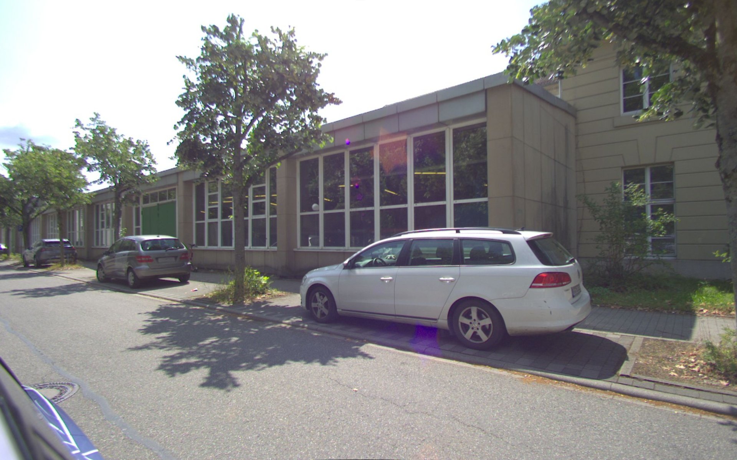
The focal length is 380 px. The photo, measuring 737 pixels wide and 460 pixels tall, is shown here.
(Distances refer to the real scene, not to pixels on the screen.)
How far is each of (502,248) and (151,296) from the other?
29.6ft

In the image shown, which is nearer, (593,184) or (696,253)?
(696,253)

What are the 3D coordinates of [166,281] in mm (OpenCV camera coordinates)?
(-6572, 1737, 12796)

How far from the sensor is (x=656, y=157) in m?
11.3

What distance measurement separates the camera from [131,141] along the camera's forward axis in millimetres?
16550

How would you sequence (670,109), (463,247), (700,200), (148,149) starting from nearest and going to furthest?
(463,247)
(670,109)
(700,200)
(148,149)

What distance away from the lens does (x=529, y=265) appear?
4413 millimetres

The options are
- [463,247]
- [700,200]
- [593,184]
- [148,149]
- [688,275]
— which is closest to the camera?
[463,247]

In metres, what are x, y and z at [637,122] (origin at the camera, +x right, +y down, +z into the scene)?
(8.32, -3.14, 11.60)

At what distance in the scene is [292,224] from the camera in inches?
519

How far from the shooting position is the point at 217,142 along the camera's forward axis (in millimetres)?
10485

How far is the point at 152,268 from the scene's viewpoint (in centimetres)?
1181

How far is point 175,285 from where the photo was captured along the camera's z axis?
11.7m

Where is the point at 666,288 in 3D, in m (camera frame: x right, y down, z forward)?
(5.82, 1.12, 7.34)

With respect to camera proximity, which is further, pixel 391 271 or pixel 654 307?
pixel 654 307

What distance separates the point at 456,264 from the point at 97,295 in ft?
33.0

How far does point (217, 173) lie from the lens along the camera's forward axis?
11008 millimetres

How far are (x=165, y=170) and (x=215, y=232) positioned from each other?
4.70 m

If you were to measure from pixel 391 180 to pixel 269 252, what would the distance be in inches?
730

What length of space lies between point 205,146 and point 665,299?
1095cm

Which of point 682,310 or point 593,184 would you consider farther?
point 593,184

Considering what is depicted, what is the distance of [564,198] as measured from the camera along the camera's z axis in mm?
11211

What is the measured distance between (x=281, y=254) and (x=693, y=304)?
10.7m
